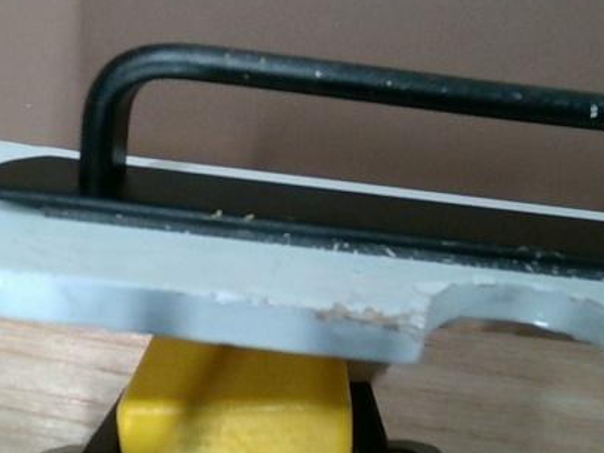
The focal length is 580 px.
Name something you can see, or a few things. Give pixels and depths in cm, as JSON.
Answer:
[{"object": "block", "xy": [238, 441], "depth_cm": 12.2}]

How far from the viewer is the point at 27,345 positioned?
170mm

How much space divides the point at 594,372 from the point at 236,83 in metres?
0.14

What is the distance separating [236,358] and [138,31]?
0.17m

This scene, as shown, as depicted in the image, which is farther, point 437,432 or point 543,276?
point 437,432

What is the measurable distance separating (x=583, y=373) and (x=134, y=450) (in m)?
0.13

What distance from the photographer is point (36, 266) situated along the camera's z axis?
0.09 m

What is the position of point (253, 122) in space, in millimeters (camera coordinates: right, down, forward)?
(-23, -48, 264)

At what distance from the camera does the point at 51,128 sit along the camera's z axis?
0.875 feet

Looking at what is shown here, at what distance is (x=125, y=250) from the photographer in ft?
0.32

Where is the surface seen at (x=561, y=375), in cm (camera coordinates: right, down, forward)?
(7.8, 4.5, 17.7)

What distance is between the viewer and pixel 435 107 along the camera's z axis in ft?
0.35

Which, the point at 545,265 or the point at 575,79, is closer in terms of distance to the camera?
the point at 545,265

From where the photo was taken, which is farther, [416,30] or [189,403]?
[416,30]

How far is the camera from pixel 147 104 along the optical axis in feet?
0.86

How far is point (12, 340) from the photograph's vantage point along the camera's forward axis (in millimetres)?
169

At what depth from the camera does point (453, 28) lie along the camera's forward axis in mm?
247

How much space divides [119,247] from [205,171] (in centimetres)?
4.3
